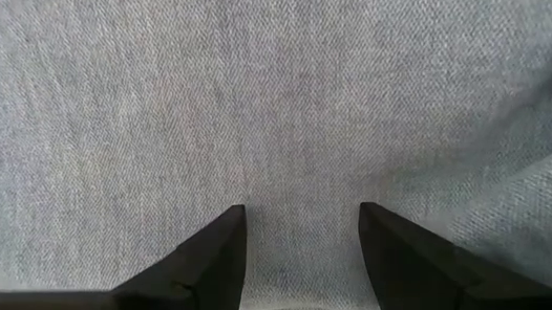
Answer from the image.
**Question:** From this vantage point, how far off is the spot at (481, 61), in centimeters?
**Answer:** I'd estimate 9.5 centimeters.

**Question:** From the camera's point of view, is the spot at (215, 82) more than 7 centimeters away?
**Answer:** Yep

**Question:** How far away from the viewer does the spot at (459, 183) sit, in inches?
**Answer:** Maybe 4.1 inches.

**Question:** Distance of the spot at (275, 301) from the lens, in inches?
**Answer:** I'd estimate 4.5 inches.

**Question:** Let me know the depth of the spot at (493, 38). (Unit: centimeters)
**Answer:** I'd estimate 9.3 centimeters.

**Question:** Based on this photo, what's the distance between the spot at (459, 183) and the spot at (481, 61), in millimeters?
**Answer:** Close to 35 millimeters.

